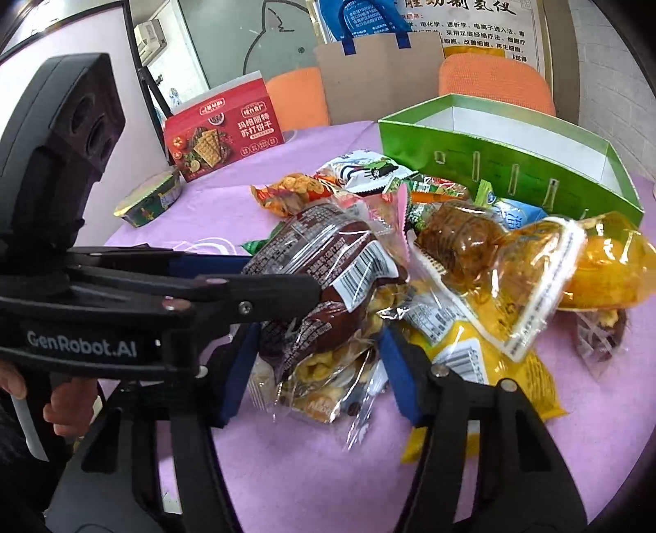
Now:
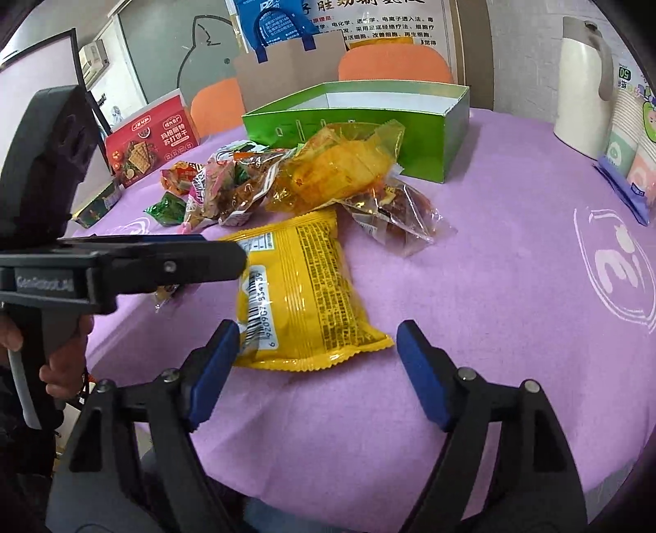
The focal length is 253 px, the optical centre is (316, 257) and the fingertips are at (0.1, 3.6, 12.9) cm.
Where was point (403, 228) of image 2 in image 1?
[611, 355]
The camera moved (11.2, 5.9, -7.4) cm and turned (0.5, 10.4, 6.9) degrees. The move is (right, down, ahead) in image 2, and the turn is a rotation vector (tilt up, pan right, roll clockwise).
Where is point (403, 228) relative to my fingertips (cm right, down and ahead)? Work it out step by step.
Same point in image 1: (611, 355)
Lens distortion: too large to triangulate
Depth by eye ≈ 15.6 cm
Right of the camera ≈ 5.6 cm
Down from the camera ≈ -1.9 cm
From the fingertips = (right, down, depth) − fingertips = (5.6, -1.9, 15.6) − (0.1, 3.6, 12.9) = (5.5, -5.5, 2.7) cm
Between the fingers? no
